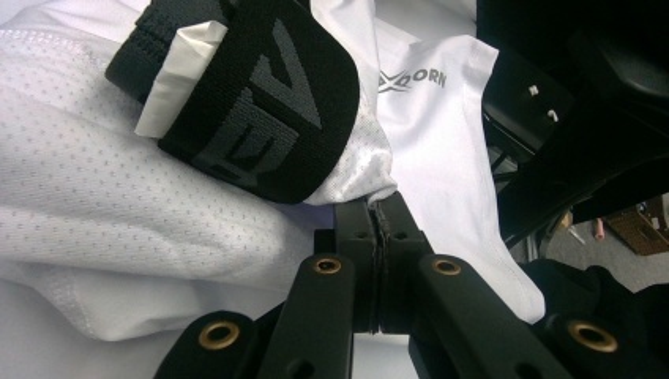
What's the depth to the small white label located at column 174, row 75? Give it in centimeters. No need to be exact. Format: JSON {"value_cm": 6}
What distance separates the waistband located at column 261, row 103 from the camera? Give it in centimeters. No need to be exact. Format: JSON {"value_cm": 8}
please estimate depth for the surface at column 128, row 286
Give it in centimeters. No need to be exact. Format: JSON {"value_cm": 10}
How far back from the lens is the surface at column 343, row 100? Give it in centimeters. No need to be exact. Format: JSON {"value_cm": 8}
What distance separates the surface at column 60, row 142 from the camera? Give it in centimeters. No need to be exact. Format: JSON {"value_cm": 8}
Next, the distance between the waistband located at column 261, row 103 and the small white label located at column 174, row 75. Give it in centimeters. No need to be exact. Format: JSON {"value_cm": 2}
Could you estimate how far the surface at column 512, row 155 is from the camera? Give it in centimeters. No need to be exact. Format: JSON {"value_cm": 78}
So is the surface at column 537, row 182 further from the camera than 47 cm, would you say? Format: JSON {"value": false}
